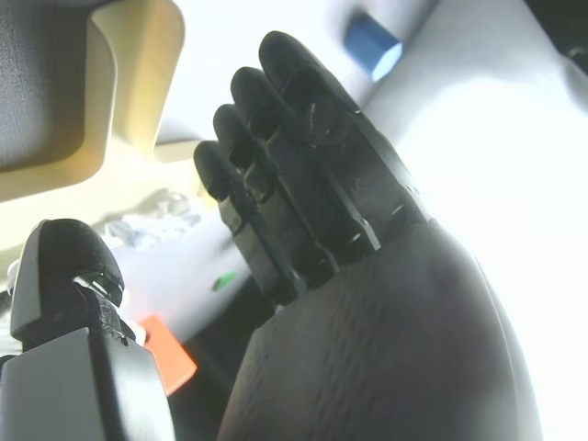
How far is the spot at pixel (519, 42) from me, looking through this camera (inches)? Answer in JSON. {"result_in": 11.6}
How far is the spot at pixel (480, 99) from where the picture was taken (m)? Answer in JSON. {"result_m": 0.335}
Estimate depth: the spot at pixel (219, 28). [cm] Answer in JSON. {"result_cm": 16.1}
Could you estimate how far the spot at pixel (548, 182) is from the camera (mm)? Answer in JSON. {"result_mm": 339}
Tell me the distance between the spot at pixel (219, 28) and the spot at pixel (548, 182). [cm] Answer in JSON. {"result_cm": 36.6}
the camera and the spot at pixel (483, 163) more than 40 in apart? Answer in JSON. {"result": false}
